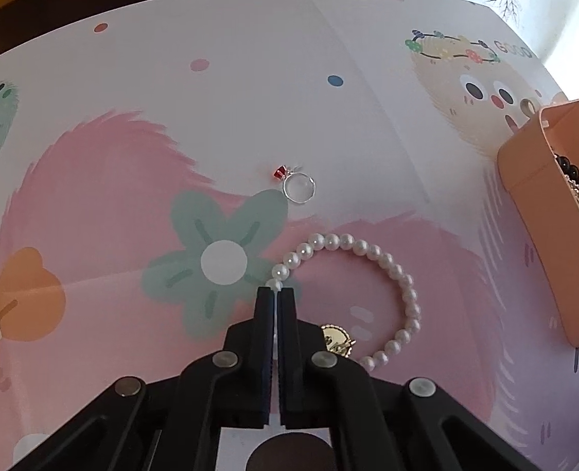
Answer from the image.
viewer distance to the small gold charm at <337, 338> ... 5.4 in.
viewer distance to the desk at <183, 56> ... 7.2 in.
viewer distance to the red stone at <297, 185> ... 6.4 in.
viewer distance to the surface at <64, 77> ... 6.6 in.
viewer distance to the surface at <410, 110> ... 7.6 in.
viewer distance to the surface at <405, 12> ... 9.6 in.
